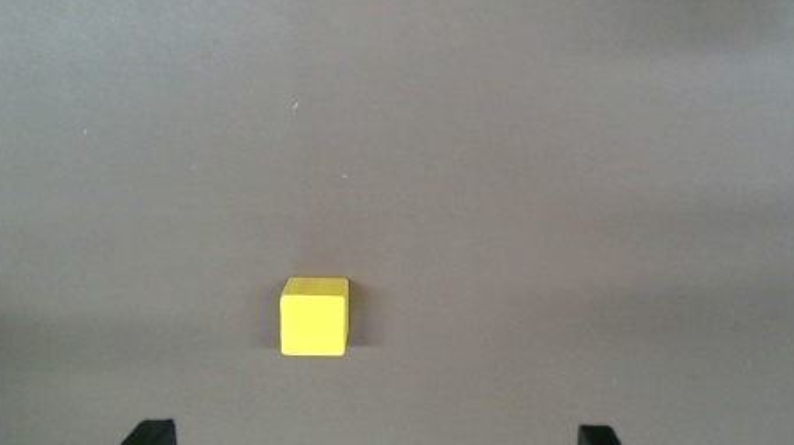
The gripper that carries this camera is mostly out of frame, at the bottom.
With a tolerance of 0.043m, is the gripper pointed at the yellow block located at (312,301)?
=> No.
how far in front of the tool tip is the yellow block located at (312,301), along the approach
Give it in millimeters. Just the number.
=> 358
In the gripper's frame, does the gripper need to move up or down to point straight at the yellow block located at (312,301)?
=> down
